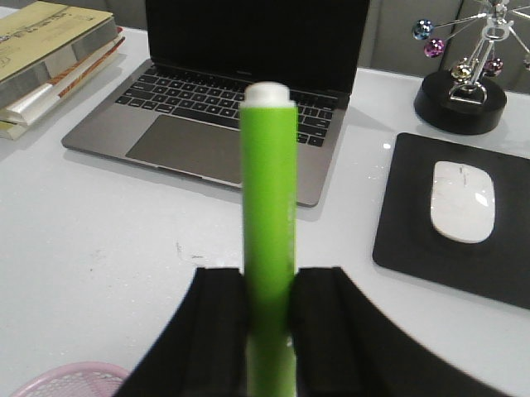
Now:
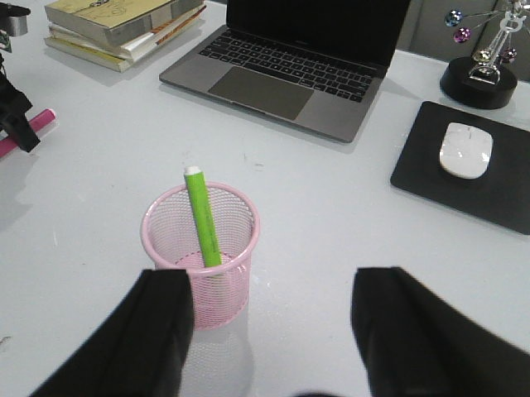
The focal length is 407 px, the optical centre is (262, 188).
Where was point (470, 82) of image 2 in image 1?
[451, 104]
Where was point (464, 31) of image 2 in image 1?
[436, 42]
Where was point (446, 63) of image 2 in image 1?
[418, 79]
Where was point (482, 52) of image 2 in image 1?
[461, 67]
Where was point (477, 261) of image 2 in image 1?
[504, 374]
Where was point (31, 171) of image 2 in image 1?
out of view
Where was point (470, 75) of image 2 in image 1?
[451, 96]
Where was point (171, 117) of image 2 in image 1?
[77, 198]
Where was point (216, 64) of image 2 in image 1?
[137, 114]
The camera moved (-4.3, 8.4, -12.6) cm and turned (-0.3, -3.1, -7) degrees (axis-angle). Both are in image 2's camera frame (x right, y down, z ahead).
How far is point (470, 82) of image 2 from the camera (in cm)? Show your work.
Match in image 1: (451, 104)
Lens distortion: small
Without the rotation = (451, 104) rotated by (0.3, 3.1, 7) degrees = (488, 125)
Disparity in y = 125 - 82 = 43 px
Pixels from centre = 125 - 188 = -63 px
Depth = (focal length · move down - pixels from centre · move ahead) / disparity = (407 · 8.4 - (-63) · (-12.6)) / 43 = (3418.8 - 793.8) / 43 = 2625 / 43 = 61.0 cm
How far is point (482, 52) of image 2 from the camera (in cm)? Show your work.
Match in image 1: (461, 67)
Lens distortion: small
Without the rotation = (461, 67) rotated by (0.3, 3.1, 7) degrees = (503, 88)
Disparity in y = 88 - 52 = 36 px
Pixels from centre = 88 - 188 = -100 px
Depth = (focal length · move down - pixels from centre · move ahead) / disparity = (407 · 8.4 - (-100) · (-12.6)) / 36 = (3418.8 - 1260) / 36 = 2158.8 / 36 = 60.0 cm
